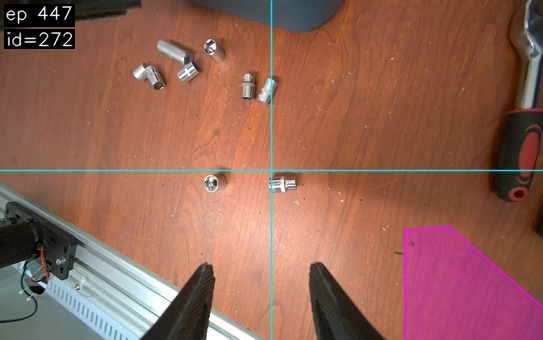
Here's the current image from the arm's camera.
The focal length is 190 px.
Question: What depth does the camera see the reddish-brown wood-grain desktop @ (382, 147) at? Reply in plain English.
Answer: I'd say 18.6 centimeters.

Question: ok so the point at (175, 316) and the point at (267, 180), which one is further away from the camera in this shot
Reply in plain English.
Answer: the point at (267, 180)

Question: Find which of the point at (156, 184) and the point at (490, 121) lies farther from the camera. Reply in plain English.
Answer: I think the point at (156, 184).

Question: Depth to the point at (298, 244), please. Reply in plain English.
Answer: Looks like 21.2 centimeters.

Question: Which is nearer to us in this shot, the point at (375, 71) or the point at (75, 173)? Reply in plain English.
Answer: That would be the point at (375, 71).

